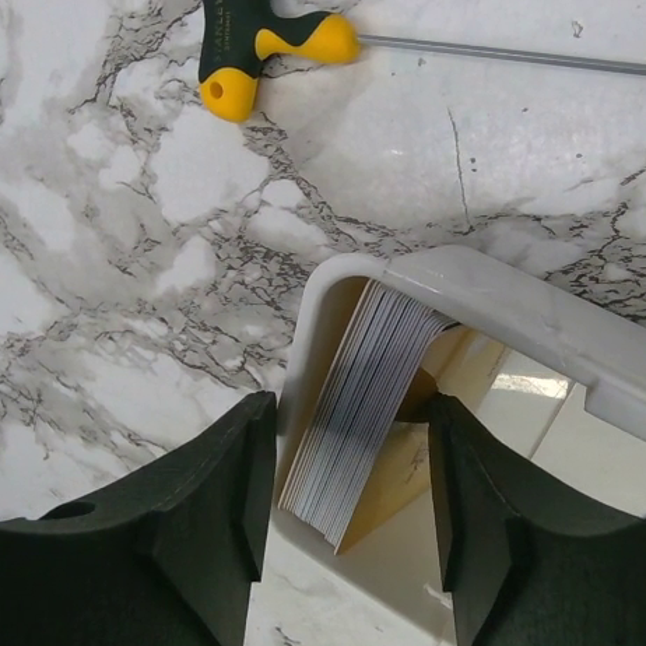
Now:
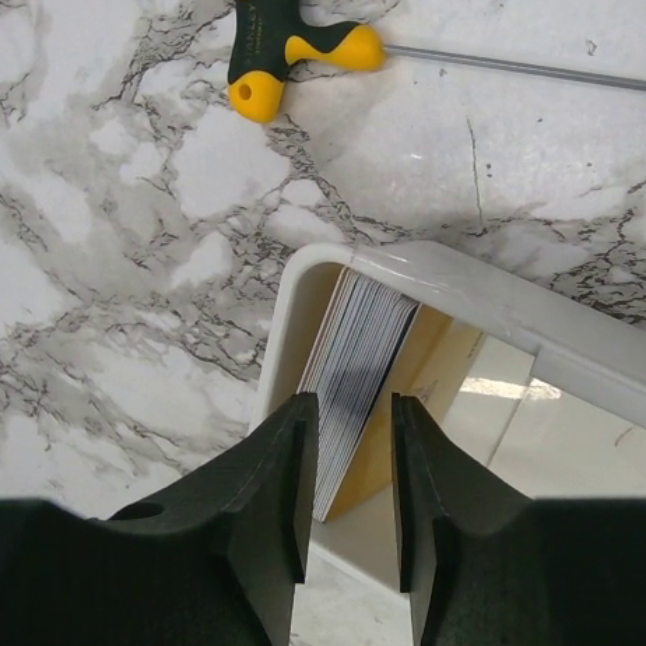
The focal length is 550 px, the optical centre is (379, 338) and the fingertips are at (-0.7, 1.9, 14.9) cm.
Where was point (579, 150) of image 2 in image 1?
[568, 140]
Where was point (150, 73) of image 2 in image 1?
[123, 73]
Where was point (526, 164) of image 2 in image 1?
[512, 157]
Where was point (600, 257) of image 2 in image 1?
[594, 254]
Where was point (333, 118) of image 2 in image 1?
[310, 114]
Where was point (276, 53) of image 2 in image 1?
[246, 48]
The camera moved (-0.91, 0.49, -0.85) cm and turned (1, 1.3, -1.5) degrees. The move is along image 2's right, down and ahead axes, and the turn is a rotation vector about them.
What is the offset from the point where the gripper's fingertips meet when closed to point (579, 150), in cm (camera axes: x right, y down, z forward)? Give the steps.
Match in image 1: (568, 140)
Lens distortion: small
With the camera's turn undone = (568, 140) rotated by (-1, -1.3, 1.5) degrees = (558, 157)
Disparity in x = 558 - 579 = -21 px
Pixels from centre = 558 - 379 = 179 px
Depth = (focal length * move right - pixels from centre * move ahead) / disparity = (550 * (-0.91) - 179 * (-0.85)) / (-21) = (-500.5 - (-152.15)) / (-21) = -348.35 / (-21) = 16.6 cm
Right of the camera = (x - centre x) * depth / focal length = (579 - 379) * 16.6 / 550 = 6.0 cm
Down from the camera = (y - centre y) * depth / focal length = (150 - 338) * 16.6 / 550 = -5.7 cm
Offset = (right, down, depth) - fingertips = (6.0, -5.7, 16.6) - (-0.7, 1.9, 14.9) = (6.7, -7.6, 1.7) cm
Between the fingers? no
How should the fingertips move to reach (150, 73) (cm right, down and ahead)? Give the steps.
Match in image 1: (123, 73)
Lens distortion: small
With the camera's turn undone = (123, 73) rotated by (-1, -1.3, 1.5) degrees = (117, 75)
Disparity in x = 117 - 150 = -33 px
Pixels from centre = 117 - 379 = -262 px
Depth = (focal length * move right - pixels from centre * move ahead) / disparity = (550 * (-0.91) - (-262) * (-0.85)) / (-33) = (-500.5 - 222.7) / (-33) = -723.2 / (-33) = 21.9 cm
Right of the camera ≈ -9.2 cm
Down from the camera ≈ -10.7 cm
Offset = (right, down, depth) - fingertips = (-9.2, -10.7, 21.9) - (-0.7, 1.9, 14.9) = (-8.5, -12.6, 7.0) cm
Between the fingers? no
